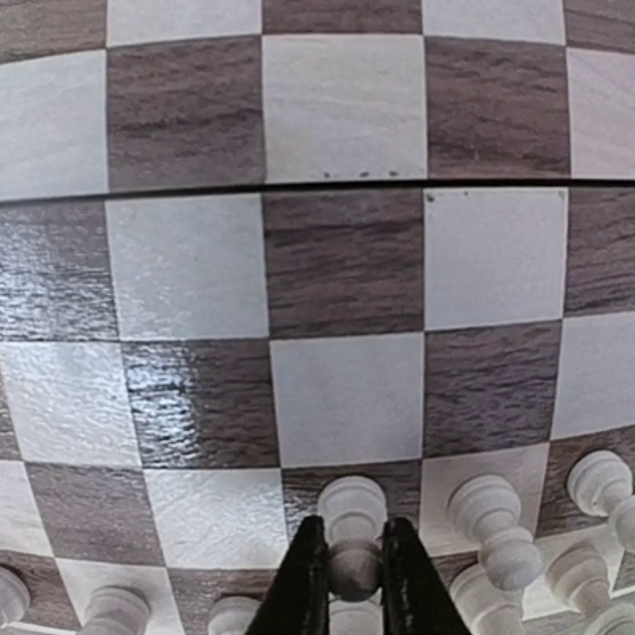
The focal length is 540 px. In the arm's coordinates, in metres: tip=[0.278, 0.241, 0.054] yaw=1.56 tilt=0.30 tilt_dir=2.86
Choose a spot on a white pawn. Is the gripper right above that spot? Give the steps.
White pawn: pixel (600, 484)
Spot straight below the gripper: (356, 542)
Gap right in the image ≈ 0.057 m
Gap up in the image ≈ -0.001 m
Image right, in the arm's axes = (cos(yaw), sin(yaw)) = (cos(1.56), sin(1.56)) = (0.011, 1.000)
Image up, in the arm's axes = (-sin(yaw), cos(yaw)) = (-1.000, 0.011)
Move = gap right × image right + gap up × image up = 0.057 × (0.011, 1.000) + (-0.001) × (-1.000, 0.011) = (0.002, 0.057) m
Goal = tip + move = (0.278, 0.241) + (0.002, 0.057) = (0.280, 0.298) m
Distance to move = √(0.002² + 0.057²) = 0.057 m
Lined up (within 0.02 m)? 0.057 ≥ 0.02, so no
